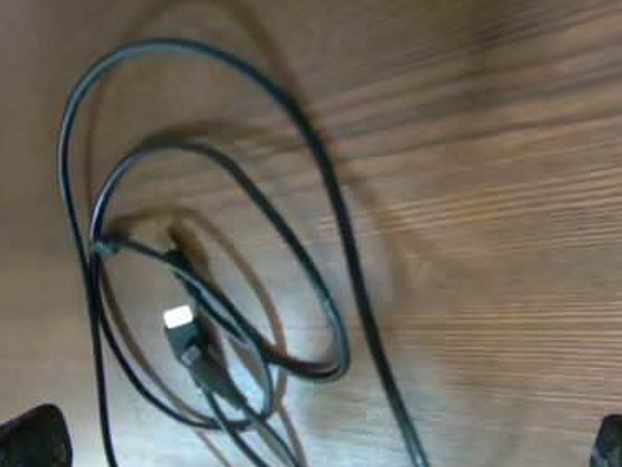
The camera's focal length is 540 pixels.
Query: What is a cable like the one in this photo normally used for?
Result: It is normally used to connect electronic devices so they can carry power or data.
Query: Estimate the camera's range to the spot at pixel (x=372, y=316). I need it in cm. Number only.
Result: 24.3
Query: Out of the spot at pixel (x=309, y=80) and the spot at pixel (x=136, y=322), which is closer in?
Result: spot at pixel (x=309, y=80)
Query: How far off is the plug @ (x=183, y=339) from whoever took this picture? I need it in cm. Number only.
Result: 32.3
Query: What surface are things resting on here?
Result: A brown wood-grain surface.
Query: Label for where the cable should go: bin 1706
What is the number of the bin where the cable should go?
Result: The cable should go in bin 1706.
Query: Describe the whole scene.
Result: A black cable lies in loose loops on a brown wood-grain surface, with connector ends near the lower left. Dark gripper tips show at the two bottom corners, and the right side of the surface is mostly clear.
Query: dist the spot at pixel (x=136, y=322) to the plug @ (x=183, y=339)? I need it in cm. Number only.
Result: 6.7
